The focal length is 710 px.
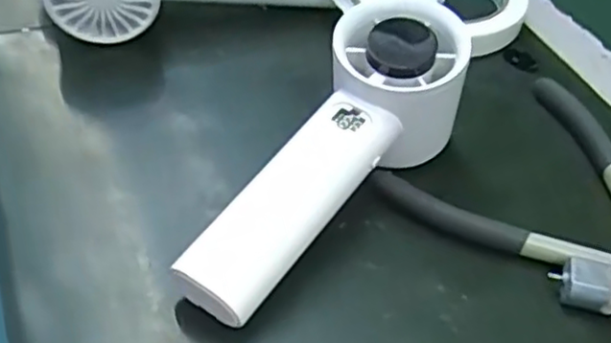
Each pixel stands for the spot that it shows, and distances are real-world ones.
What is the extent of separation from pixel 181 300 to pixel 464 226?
11.9 centimetres

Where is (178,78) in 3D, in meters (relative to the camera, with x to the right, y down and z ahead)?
(-0.069, -0.051, 0.387)

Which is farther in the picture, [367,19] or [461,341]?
[367,19]

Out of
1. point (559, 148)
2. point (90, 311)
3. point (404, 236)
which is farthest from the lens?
point (559, 148)

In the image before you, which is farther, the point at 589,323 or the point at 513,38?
the point at 513,38

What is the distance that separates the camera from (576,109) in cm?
35.0

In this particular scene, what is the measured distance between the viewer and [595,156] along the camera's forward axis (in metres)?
0.334

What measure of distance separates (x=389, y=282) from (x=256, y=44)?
0.180 metres

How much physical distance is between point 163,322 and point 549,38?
28.0 centimetres

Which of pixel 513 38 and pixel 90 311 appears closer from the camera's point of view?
pixel 90 311

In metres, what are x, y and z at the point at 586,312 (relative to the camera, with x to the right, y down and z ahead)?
(0.112, 0.057, 0.276)

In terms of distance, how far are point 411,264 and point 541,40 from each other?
0.636 ft

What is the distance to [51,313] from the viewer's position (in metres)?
0.259

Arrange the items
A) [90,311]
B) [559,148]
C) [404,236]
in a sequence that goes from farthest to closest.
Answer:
[559,148] → [404,236] → [90,311]

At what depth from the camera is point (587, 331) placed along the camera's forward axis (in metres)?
0.273

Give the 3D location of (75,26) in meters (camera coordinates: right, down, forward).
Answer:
(-0.114, -0.072, 0.356)

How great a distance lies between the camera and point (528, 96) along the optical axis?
0.373 metres

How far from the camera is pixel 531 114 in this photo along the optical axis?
1.187 feet

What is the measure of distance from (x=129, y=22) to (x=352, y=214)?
0.517ft

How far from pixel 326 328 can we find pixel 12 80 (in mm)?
196

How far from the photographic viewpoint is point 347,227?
11.74 inches

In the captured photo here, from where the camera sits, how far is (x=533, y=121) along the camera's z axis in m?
0.358

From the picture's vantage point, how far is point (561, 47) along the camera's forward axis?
0.406 m
